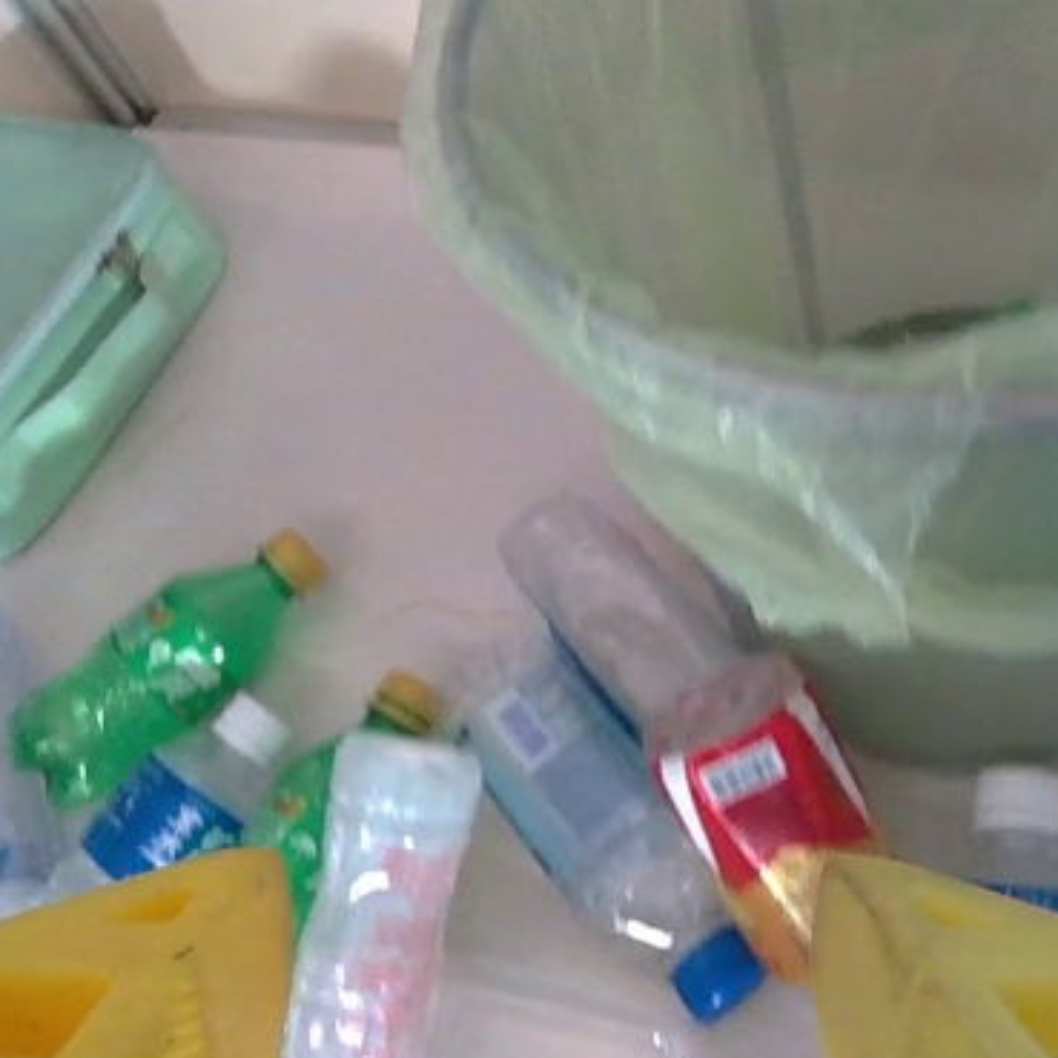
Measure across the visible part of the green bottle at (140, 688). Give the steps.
Actual size: about 15.6 cm
Opposite edges: (40, 770), (312, 551)
Size in pixels = sqrt((312 - 40)^2 + (770 - 551)^2) = 349 px
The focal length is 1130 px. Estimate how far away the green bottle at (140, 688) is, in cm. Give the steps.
Depth = focal length * actual size / size in pixels = 1130 * 15.6 / 349 = 50.5 cm
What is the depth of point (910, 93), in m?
0.41
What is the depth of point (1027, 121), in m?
0.40
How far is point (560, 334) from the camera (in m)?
0.23
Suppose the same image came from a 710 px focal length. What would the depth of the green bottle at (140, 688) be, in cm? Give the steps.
Depth = focal length * actual size / size in pixels = 710 * 15.6 / 349 = 31.7 cm
